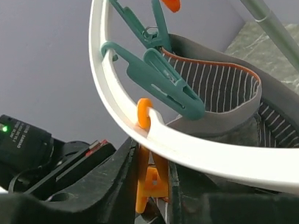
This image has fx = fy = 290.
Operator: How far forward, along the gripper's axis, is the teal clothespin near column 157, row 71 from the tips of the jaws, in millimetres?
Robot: 44
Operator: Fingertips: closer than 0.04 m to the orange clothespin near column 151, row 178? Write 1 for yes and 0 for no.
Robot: 1
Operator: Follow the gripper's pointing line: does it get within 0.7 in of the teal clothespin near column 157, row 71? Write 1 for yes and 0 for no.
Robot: 1
